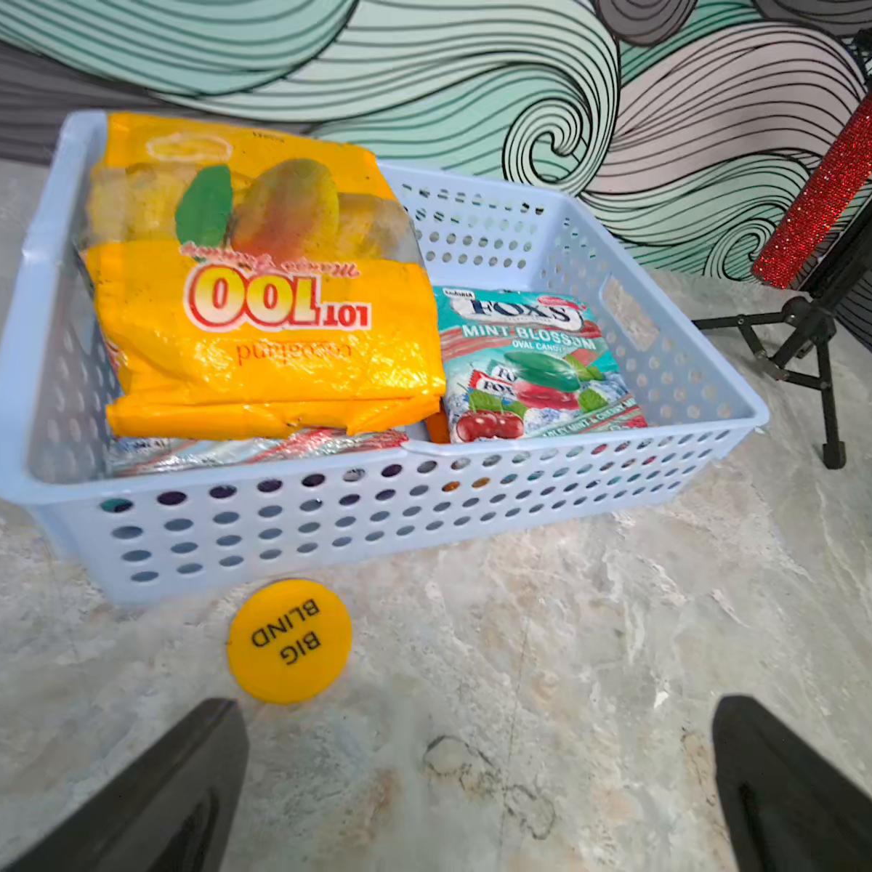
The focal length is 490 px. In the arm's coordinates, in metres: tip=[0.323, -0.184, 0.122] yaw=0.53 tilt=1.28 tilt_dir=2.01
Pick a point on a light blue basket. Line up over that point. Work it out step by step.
Light blue basket: pixel (392, 521)
Going straight down, the gripper lands at: (385, 839)
Offset right in the image ≈ -0.016 m
Offset up in the image ≈ 0.103 m
Image right, in the arm's axes = (cos(yaw), sin(yaw)) = (cos(0.53), sin(0.53)) = (0.863, 0.506)
Image up, in the arm's axes = (-sin(yaw), cos(yaw)) = (-0.506, 0.863)
Move = offset right * image right + offset up * image up = -0.016 * (0.863, 0.506) + 0.103 * (-0.506, 0.863) = (-0.066, 0.081) m
Target = tip + move = (0.323, -0.184) + (-0.066, 0.081) = (0.257, -0.103) m
Distance to move = sqrt((-0.066)^2 + 0.081^2) = 0.104 m
Lined up already (within 0.02 m)? 0.104 >= 0.02, so no
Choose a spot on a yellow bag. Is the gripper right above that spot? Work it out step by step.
Yellow bag: pixel (254, 303)
Going straight down, the gripper lands at: (385, 839)
Offset right in the image ≈ -0.086 m
Offset up in the image ≈ 0.144 m
Image right, in the arm's axes = (cos(yaw), sin(yaw)) = (cos(0.53), sin(0.53)) = (0.863, 0.506)
Image up, in the arm's axes = (-sin(yaw), cos(yaw)) = (-0.506, 0.863)
Move = offset right * image right + offset up * image up = -0.086 * (0.863, 0.506) + 0.144 * (-0.506, 0.863) = (-0.147, 0.081) m
Target = tip + move = (0.323, -0.184) + (-0.147, 0.081) = (0.176, -0.103) m
Distance to move = sqrt((-0.147)^2 + 0.081^2) = 0.168 m
Lined up (within 0.02 m)? 0.168 >= 0.02, so no
